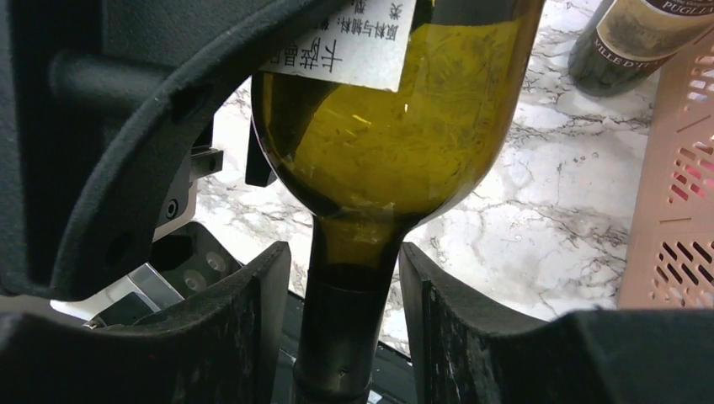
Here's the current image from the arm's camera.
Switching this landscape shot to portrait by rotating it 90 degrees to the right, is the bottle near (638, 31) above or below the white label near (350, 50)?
below
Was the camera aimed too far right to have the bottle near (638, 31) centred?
no
